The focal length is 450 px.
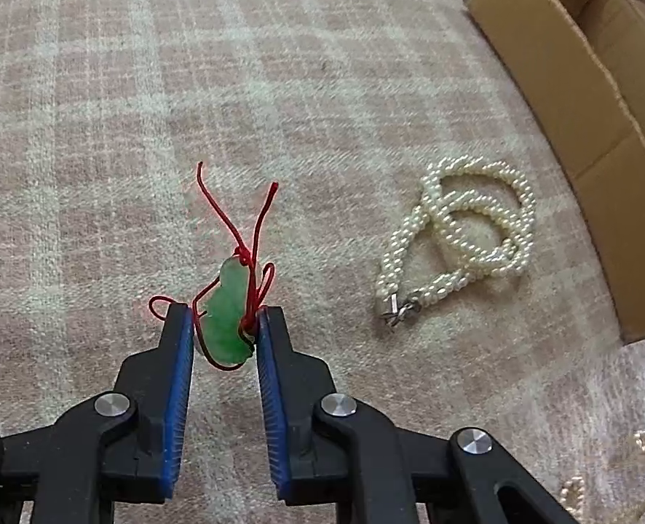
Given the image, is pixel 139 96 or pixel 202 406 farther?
pixel 139 96

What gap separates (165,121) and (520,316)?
0.180 metres

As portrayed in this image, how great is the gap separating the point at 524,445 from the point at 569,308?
7.3 centimetres

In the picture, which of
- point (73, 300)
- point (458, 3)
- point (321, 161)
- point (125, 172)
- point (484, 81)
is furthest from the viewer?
point (458, 3)

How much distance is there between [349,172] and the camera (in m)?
0.189

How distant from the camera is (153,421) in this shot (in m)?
0.076

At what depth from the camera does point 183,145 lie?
0.169m

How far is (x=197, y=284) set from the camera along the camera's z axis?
153 mm

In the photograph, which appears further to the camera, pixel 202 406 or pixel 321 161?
pixel 321 161

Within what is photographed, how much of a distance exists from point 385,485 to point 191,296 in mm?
104

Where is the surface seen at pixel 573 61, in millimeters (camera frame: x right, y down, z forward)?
(147, -102, 205)

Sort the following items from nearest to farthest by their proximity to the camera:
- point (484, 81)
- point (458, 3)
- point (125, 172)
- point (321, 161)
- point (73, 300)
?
point (73, 300)
point (125, 172)
point (321, 161)
point (484, 81)
point (458, 3)

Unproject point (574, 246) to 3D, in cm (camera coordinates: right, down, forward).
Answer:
(14.2, -0.4, 22.3)

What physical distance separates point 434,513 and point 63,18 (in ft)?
0.795

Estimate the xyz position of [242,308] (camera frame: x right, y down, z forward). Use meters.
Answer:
(-0.021, 0.013, 0.121)

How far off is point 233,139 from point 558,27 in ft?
0.635

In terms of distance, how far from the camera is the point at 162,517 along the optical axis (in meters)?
0.124

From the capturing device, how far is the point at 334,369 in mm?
159

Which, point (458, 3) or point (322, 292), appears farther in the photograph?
point (458, 3)

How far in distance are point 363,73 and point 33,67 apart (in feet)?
0.530

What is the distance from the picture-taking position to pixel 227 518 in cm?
13.0

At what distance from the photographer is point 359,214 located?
0.184 metres

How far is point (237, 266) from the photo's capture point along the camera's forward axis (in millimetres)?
124
